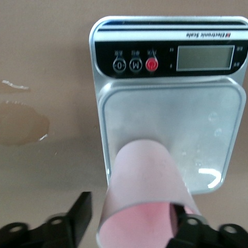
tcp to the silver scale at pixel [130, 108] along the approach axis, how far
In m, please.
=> about 0.029 m
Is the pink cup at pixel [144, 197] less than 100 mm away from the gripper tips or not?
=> yes
